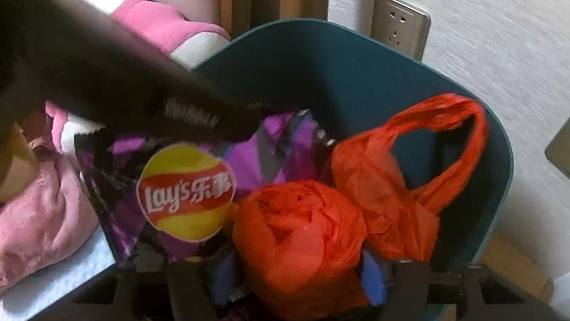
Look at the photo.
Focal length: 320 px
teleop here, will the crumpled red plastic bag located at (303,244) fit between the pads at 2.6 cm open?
no
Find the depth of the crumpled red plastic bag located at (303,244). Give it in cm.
11.8 cm
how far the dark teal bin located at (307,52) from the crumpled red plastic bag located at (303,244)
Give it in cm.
19.9 cm
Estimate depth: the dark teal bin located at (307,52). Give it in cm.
26.5 cm
